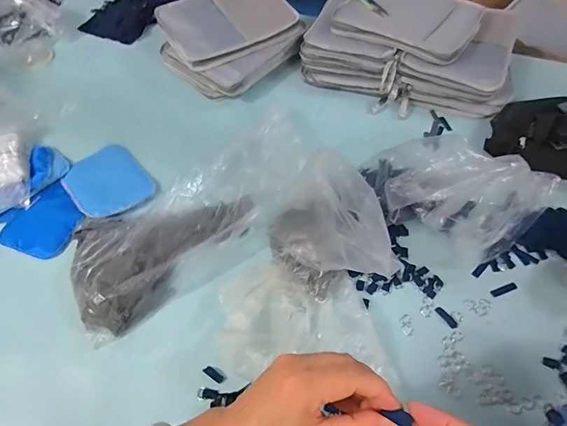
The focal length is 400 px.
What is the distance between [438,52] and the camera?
0.835 meters

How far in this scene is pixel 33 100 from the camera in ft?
3.114

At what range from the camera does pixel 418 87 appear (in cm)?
88.5

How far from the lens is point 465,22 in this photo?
0.871m

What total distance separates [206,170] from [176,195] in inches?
3.24

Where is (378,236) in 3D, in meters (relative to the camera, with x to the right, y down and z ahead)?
(0.136, 0.034, 0.567)

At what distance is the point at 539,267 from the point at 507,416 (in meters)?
0.260

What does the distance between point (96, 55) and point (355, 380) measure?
1.120 m

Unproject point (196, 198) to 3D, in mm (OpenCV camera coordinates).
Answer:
(-164, -27, 741)

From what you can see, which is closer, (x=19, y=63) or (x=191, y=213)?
(x=191, y=213)

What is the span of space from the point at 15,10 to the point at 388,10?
959 mm

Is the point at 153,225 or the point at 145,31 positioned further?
the point at 145,31

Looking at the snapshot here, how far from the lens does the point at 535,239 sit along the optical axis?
2.308ft

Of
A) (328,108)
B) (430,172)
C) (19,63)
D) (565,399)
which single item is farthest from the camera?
(19,63)

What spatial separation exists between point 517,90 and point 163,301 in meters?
0.874

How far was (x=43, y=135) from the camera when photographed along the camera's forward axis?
89.8 centimetres

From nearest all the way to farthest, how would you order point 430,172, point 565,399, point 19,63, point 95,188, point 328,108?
point 565,399, point 430,172, point 95,188, point 328,108, point 19,63

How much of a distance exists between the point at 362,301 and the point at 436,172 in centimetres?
26.6

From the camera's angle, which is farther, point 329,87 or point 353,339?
point 329,87

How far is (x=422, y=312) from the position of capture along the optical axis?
25.88 inches

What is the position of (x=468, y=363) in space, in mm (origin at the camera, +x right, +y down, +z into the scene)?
(285, 231, 608)

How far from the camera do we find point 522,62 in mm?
969

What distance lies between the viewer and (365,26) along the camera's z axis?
2.974 ft
